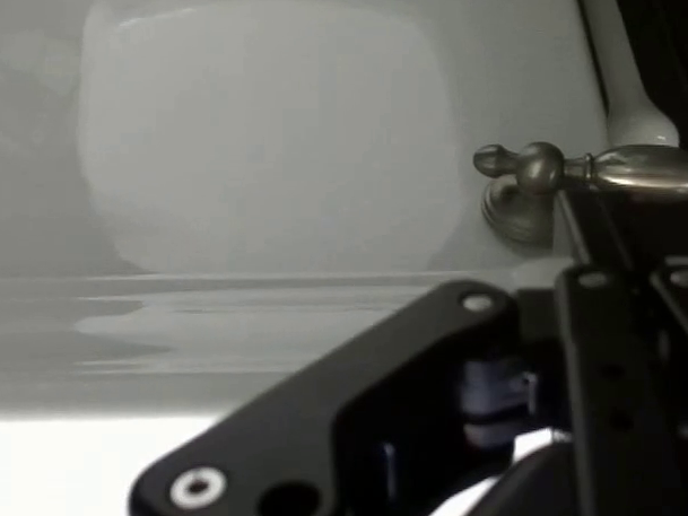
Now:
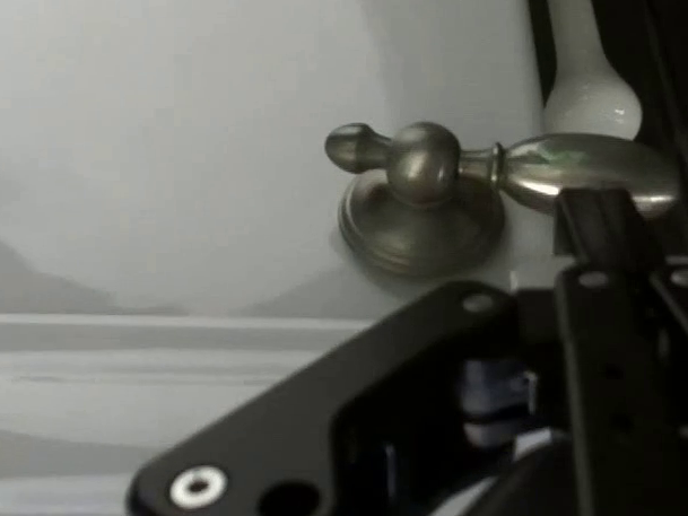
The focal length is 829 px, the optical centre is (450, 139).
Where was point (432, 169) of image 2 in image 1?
[546, 172]
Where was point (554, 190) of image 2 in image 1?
[629, 183]
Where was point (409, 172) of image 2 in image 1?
[531, 174]
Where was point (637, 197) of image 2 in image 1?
[680, 184]
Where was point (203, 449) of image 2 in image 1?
on the gripper
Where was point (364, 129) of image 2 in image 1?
[499, 148]
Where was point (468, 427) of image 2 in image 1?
on the gripper
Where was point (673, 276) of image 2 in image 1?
on the gripper
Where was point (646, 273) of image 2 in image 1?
on the gripper
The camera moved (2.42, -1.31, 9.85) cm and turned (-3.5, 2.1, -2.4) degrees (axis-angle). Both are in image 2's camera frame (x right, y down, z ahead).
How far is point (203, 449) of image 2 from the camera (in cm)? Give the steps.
Same point in image 1: it moves with the camera, so can't triangulate
Depth ≈ 9.0 cm
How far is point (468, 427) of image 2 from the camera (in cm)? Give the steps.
Same point in image 1: it moves with the camera, so can't triangulate
Depth ≈ 12.3 cm
